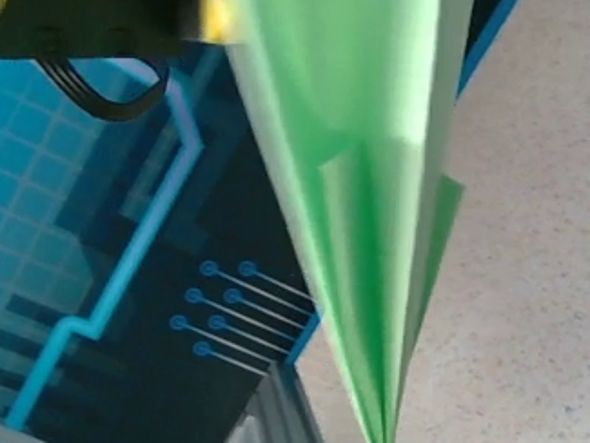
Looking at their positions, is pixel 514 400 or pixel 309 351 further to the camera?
pixel 309 351

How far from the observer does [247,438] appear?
0.82 meters

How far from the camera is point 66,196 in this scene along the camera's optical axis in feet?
2.50

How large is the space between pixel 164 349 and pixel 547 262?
49.1 cm

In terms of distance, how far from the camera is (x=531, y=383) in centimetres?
44.9

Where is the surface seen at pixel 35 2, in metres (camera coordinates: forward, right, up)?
(0.162, -0.056, 0.048)

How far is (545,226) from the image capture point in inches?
20.07

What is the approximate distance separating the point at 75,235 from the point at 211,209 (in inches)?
5.67

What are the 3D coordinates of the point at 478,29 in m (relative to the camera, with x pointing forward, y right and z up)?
(0.789, 0.207, 0.216)

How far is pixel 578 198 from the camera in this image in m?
0.49

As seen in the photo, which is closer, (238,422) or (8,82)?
(8,82)

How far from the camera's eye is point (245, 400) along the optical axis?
0.88 meters

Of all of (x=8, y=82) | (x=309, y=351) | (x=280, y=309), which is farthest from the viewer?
(x=280, y=309)

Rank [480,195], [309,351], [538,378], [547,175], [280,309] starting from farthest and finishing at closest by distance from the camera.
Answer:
[280,309], [309,351], [480,195], [547,175], [538,378]

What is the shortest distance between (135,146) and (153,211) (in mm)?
73

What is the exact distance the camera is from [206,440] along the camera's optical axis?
0.89 meters

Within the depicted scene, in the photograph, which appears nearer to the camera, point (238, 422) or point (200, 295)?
point (200, 295)

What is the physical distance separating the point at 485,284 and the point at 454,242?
0.08 metres

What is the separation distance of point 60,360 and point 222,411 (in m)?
0.20

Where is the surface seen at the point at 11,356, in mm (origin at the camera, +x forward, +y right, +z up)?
(801, -305, -147)

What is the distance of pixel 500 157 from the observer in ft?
2.00

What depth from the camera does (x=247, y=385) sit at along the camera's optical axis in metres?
0.87

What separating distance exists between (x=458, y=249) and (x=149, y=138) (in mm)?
351
